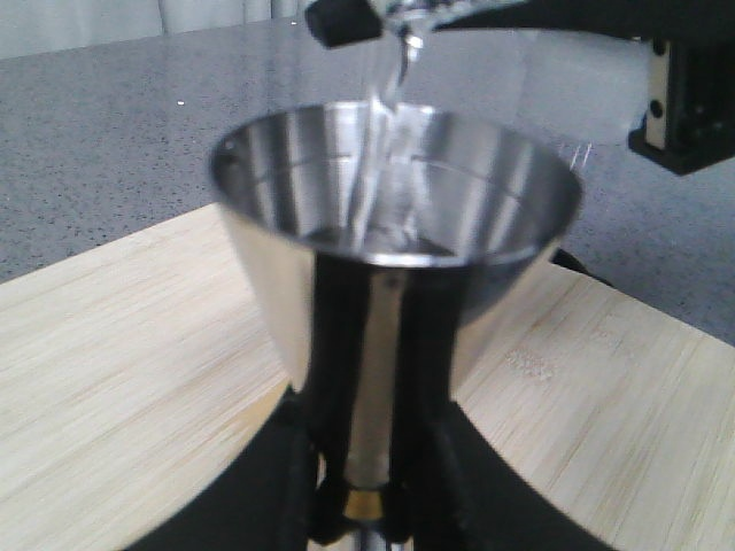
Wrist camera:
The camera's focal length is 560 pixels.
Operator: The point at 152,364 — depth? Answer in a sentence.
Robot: Relative to the camera, the point at 152,364 sits at a depth of 22.0 cm.
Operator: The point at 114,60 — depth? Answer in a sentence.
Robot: Relative to the camera, the point at 114,60 sits at a depth of 53.3 cm.
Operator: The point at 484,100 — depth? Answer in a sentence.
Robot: Relative to the camera, the point at 484,100 sits at a depth of 57.0 cm.
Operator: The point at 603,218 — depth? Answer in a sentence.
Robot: Relative to the camera, the point at 603,218 sits at a depth of 39.7 cm.
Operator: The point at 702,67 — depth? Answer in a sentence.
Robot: Relative to the camera, the point at 702,67 sits at a depth of 12.4 cm.
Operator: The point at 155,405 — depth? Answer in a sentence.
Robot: Relative to the camera, the point at 155,405 sits at a depth of 20.5 cm.
